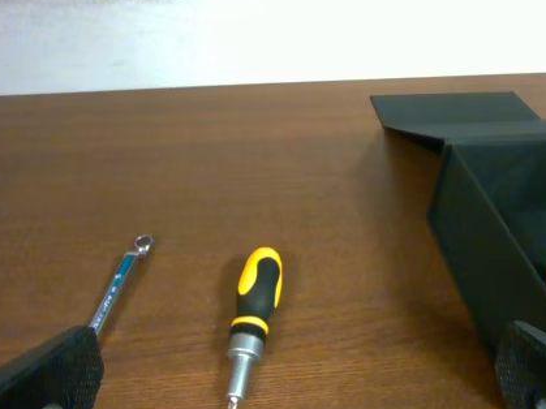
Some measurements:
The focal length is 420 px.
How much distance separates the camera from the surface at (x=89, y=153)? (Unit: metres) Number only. 0.473
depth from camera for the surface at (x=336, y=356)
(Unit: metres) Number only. 0.277
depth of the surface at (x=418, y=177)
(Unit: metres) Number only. 0.422
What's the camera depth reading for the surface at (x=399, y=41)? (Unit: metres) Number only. 0.567
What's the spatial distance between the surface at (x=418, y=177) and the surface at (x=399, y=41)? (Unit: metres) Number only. 0.247
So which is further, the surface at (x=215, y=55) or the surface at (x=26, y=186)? surface at (x=215, y=55)
